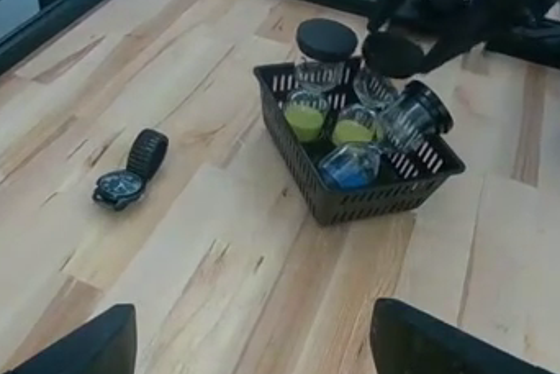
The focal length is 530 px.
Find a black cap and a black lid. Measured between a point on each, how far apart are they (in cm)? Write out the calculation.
Black cap: pixel (392, 53), depth ≈ 37.9 cm
Black lid: pixel (326, 41), depth ≈ 39.0 cm
Gap across the image ≈ 4.6 cm
Depth gap = 39.0 − 37.9 = 1.1 cm
Straight-line distance = √(gap across the image² + depth gap²) = √(4.6² + 1.1²) = 4.7 cm
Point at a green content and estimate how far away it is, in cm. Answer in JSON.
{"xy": [303, 117], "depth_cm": 43.5}
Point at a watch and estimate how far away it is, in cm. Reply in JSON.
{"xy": [121, 184], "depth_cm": 40.0}
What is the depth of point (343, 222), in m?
0.409
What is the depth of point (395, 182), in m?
0.378
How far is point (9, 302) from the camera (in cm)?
34.7
